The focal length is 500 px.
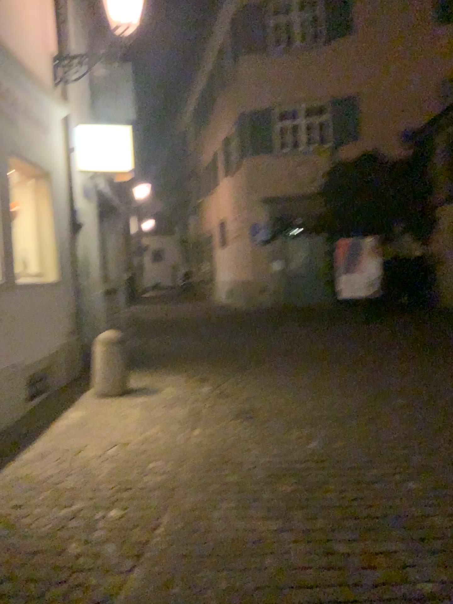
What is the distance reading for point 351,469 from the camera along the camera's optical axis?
353 centimetres

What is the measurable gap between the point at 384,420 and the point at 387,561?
91.0 inches

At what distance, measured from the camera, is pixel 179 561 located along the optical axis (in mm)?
2453

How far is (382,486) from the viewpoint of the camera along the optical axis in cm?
327

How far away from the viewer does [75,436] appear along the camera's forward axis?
4.30 meters

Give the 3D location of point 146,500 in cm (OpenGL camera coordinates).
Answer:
(-49, -126, -309)

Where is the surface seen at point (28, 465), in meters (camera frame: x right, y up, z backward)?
(-1.45, -1.24, -3.69)

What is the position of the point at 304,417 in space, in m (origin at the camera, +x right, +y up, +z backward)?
(0.74, -1.15, -4.71)

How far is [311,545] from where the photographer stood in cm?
259

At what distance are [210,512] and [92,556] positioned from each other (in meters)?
0.72

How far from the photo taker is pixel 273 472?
3.49 m

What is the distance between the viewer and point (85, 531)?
274cm

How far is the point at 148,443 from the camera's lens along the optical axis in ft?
13.4

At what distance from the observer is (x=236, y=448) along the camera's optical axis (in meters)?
3.96
